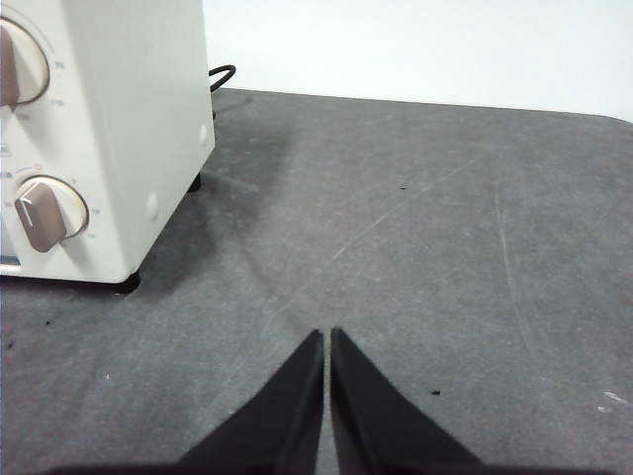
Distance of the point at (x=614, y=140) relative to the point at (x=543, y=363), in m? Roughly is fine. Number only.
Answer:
0.46
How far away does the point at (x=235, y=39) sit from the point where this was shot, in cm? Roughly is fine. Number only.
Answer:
63
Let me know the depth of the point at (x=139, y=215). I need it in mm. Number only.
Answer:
268
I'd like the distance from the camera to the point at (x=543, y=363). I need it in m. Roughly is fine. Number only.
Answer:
0.27
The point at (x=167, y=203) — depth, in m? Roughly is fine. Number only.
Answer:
0.31
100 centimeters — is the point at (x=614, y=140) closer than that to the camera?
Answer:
Yes
